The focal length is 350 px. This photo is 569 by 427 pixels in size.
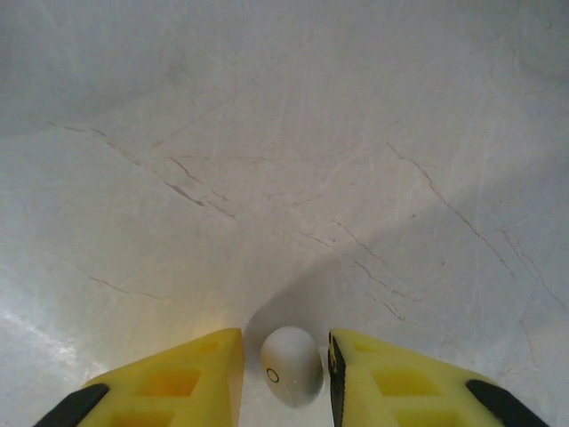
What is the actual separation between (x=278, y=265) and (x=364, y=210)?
2.8cm

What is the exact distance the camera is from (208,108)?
7.7cm

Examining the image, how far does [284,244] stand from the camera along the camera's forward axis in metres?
0.091

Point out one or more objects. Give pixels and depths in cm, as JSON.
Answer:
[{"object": "white earbud", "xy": [292, 365], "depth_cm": 8.8}]

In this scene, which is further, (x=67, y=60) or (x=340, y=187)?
(x=340, y=187)

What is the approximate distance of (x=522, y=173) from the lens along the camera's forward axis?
0.112 meters

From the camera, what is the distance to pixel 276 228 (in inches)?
3.51

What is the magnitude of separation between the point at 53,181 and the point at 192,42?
4.1cm

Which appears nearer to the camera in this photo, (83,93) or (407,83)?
(83,93)

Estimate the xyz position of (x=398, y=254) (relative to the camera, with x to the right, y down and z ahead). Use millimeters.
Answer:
(35, 12, 104)

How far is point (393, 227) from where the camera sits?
10.1 centimetres

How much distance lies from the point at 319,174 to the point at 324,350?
53 mm

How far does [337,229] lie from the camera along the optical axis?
0.095 meters

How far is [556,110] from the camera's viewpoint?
0.361 feet

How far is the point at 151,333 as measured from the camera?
8.6 cm

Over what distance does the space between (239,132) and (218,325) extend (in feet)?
0.162

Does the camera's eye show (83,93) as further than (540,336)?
No

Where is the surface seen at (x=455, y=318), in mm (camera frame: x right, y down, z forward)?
(60, 36, 118)
